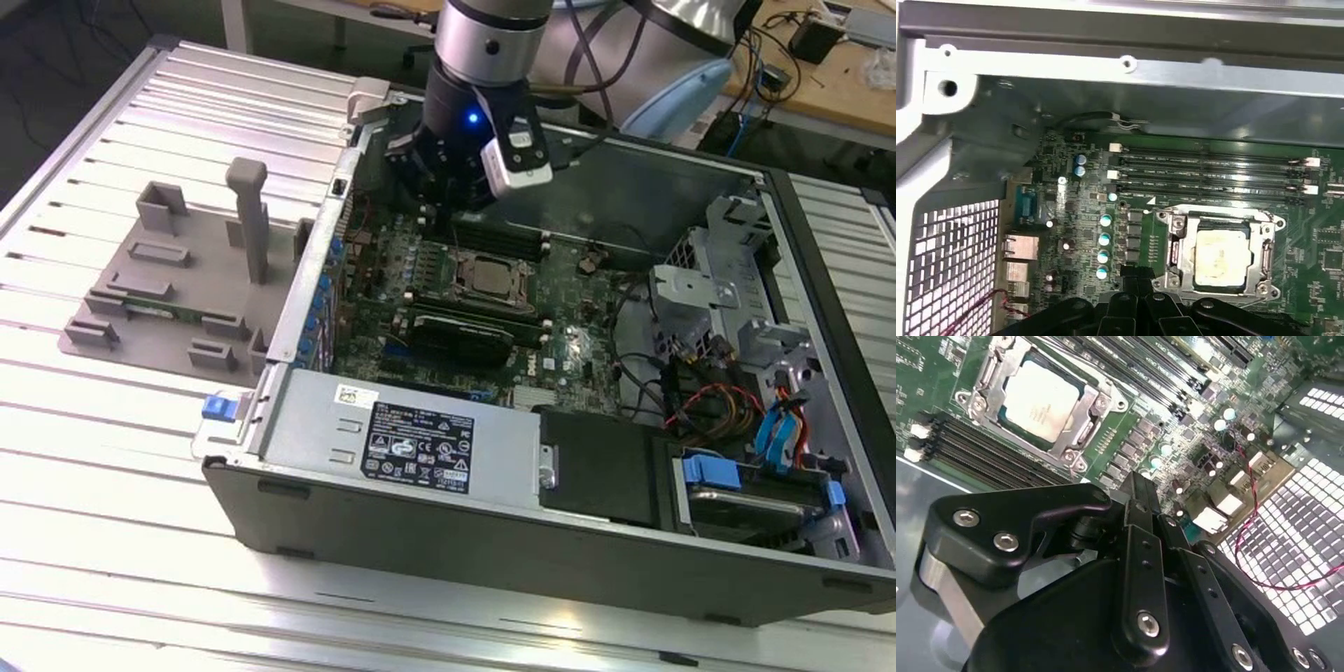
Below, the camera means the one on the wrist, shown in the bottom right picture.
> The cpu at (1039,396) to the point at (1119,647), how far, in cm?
16.7cm or so.
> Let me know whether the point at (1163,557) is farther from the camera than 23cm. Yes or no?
No
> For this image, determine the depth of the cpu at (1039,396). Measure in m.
That's 0.183m.
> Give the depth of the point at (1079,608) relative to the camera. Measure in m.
The depth is 0.070m.
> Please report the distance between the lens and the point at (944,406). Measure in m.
0.193m.
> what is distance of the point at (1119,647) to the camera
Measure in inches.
2.5in.
